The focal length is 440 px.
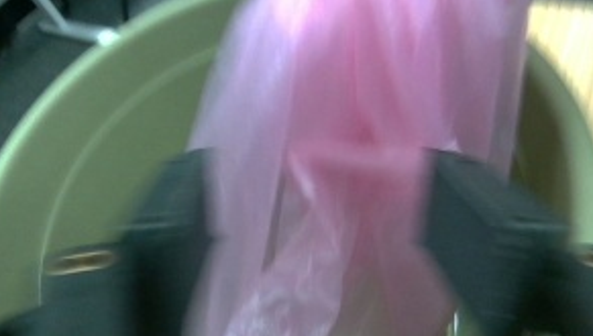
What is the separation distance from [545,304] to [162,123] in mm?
215

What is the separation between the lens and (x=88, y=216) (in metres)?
0.21

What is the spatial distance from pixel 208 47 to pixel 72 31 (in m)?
1.87

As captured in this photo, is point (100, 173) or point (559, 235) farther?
point (100, 173)

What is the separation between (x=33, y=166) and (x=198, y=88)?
9.5cm

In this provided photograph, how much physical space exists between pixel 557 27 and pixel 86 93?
414 mm

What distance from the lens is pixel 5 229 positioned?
0.561 feet

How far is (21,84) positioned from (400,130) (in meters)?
2.00

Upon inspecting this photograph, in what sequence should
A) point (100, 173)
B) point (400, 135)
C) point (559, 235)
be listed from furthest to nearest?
1. point (100, 173)
2. point (400, 135)
3. point (559, 235)

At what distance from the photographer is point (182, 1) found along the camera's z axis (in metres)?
0.22

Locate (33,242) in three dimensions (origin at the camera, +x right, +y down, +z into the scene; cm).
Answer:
(-11.1, 3.2, 18.2)

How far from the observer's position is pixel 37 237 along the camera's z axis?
0.18 m

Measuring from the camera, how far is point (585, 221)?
0.10m

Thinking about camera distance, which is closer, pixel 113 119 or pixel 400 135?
pixel 400 135

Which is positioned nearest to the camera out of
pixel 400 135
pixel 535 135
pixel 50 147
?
pixel 400 135

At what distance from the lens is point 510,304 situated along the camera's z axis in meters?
0.07

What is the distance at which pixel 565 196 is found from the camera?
4.77 inches

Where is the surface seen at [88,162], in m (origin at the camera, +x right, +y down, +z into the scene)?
(-0.103, -0.003, 0.216)

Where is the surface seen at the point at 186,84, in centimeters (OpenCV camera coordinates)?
(-6.1, -4.6, 24.4)

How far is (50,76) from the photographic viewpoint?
5.623ft

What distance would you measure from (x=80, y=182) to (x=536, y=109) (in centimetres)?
19.7

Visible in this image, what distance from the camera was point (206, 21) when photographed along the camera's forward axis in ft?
0.74

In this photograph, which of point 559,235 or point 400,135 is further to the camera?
point 400,135
